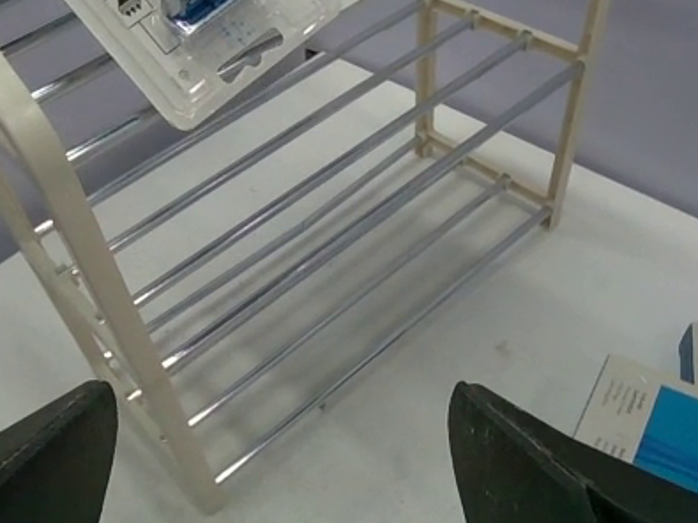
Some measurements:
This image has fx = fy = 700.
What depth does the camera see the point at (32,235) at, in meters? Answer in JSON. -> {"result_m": 0.49}
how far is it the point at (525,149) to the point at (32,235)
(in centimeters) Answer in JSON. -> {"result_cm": 55}
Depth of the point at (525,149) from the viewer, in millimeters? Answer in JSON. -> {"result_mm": 816}
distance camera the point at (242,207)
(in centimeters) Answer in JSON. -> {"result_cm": 79}
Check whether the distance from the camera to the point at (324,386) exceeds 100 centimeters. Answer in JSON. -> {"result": false}
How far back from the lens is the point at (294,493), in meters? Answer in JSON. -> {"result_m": 0.55}
